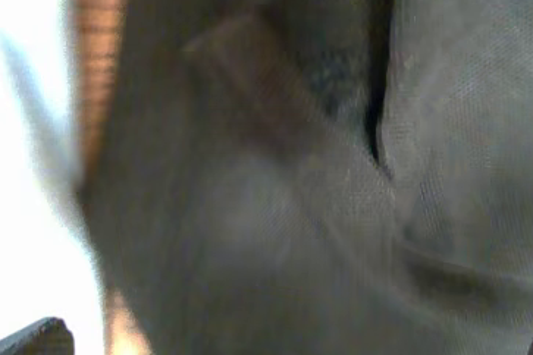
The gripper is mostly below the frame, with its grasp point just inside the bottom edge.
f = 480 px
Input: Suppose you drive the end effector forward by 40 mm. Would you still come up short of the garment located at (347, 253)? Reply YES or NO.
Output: NO
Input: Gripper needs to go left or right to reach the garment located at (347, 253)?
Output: right
